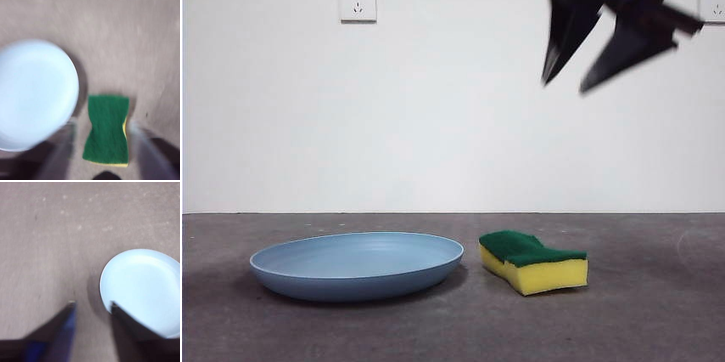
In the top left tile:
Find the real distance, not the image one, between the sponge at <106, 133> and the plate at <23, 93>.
178 millimetres
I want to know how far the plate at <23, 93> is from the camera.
359 millimetres
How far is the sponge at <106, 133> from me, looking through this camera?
276 millimetres
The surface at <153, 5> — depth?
377 millimetres
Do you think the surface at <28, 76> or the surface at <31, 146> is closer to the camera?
the surface at <31, 146>
